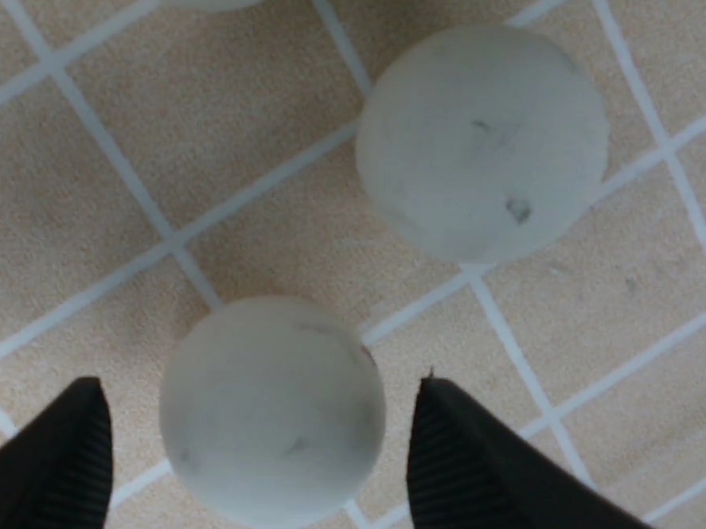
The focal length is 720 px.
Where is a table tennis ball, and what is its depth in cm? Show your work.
Location: (484, 141)
Edge pixels: (399, 234), (566, 54)
Size in pixels = √((566 − 399)² + (234 − 54)²) = 246 px
True size ≈ 3.7 cm
Depth = focal length × true size / size in pixels = 720 × 3.7 / 246 = 10.8 cm
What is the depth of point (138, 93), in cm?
13.3
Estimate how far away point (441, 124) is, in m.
0.107
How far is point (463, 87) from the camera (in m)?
0.107
